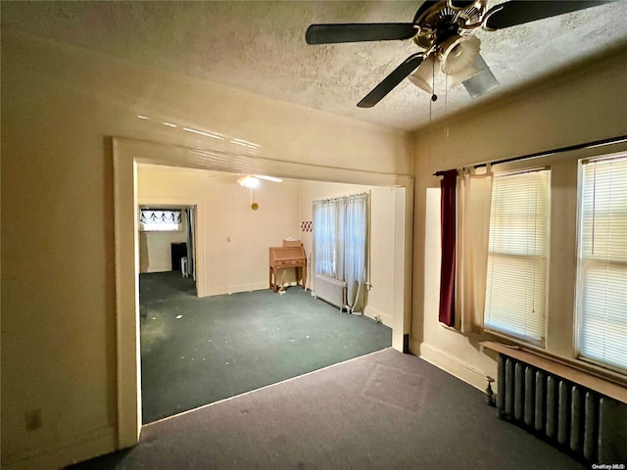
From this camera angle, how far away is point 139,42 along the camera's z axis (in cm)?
156

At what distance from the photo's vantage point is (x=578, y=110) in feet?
6.00

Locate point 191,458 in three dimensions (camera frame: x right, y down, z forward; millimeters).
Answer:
(-794, 1457, 1721)

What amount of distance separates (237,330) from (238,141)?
2769 millimetres

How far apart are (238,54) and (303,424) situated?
263 centimetres

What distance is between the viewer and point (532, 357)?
6.54 ft

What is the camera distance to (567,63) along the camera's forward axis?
5.70ft

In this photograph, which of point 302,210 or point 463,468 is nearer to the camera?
point 463,468

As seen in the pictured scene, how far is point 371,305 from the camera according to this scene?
442 cm

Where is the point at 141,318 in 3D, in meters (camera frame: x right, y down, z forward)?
(-2.81, 1.37, 4.32)

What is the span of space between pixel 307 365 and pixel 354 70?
9.13 ft

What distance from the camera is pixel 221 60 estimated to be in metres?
1.72

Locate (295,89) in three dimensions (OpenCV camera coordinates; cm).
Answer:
(-14, -115, 208)

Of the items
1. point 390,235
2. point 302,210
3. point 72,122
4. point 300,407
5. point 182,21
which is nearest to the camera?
point 182,21

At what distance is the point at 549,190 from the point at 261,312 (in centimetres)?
410

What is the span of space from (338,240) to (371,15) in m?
3.91

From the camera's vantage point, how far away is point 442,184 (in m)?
2.58

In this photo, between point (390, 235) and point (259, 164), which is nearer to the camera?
point (259, 164)

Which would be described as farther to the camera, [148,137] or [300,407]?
[300,407]

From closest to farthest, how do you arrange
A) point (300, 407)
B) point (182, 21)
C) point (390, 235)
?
point (182, 21), point (300, 407), point (390, 235)

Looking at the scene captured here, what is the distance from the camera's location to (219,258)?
5844 mm

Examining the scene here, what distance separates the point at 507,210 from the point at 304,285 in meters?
4.72

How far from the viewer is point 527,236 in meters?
2.16
